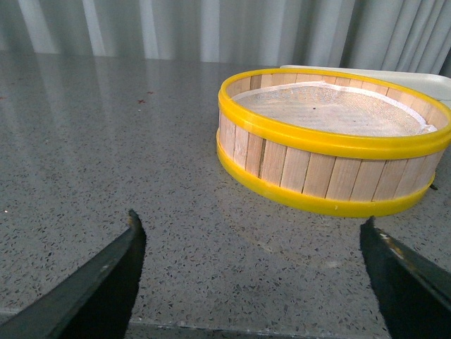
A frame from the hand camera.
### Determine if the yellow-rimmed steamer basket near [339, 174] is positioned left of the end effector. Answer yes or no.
no

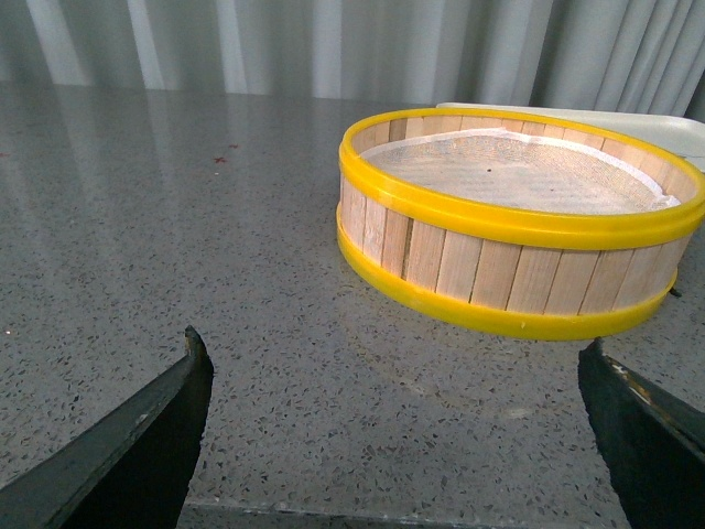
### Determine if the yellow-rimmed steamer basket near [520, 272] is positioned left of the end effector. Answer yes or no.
no

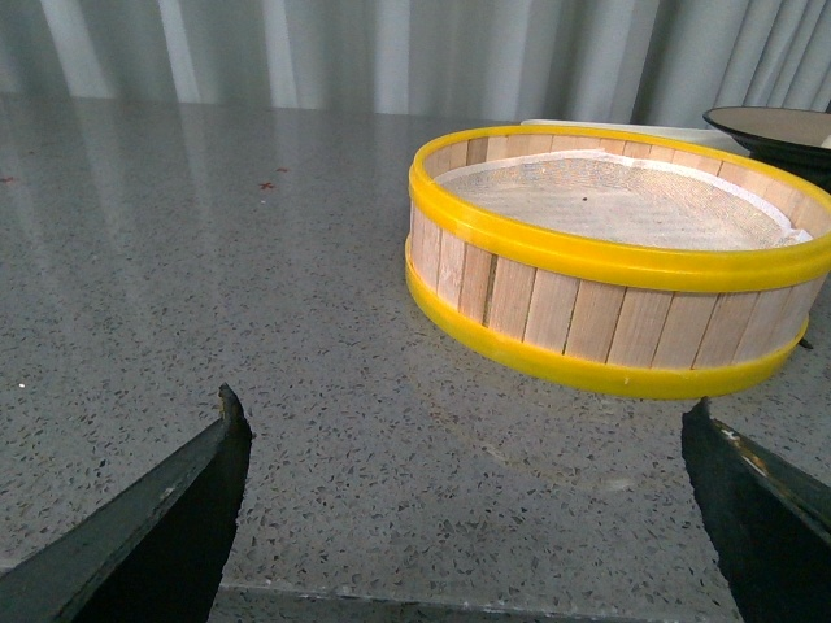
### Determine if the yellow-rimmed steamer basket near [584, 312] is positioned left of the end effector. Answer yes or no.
no

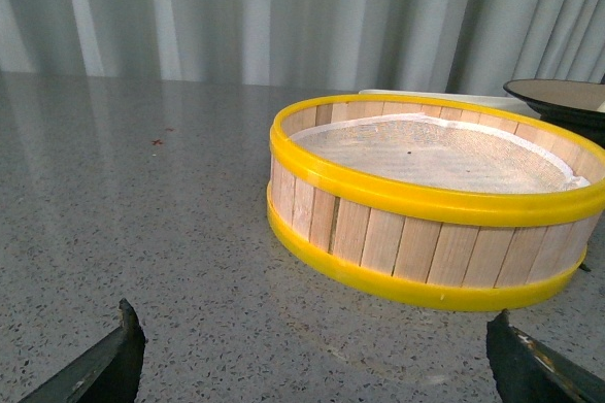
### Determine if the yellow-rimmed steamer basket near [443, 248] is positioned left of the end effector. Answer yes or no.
no

